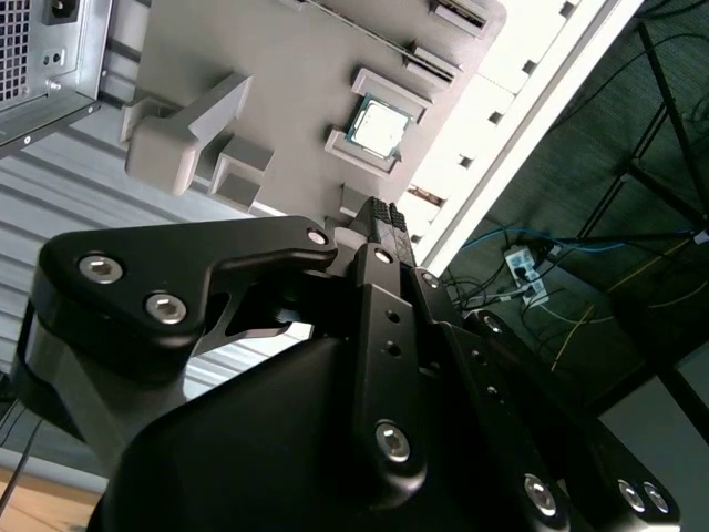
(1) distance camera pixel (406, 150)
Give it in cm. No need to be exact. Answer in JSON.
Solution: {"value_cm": 34}
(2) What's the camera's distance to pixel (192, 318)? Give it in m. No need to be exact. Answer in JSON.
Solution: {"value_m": 0.07}
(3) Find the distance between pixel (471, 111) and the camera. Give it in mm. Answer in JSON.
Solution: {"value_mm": 328}
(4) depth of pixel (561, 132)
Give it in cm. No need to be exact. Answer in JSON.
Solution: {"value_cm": 115}
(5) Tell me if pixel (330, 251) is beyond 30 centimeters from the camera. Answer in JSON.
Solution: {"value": false}
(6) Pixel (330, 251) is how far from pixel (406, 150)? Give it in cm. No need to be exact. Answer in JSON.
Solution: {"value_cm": 24}
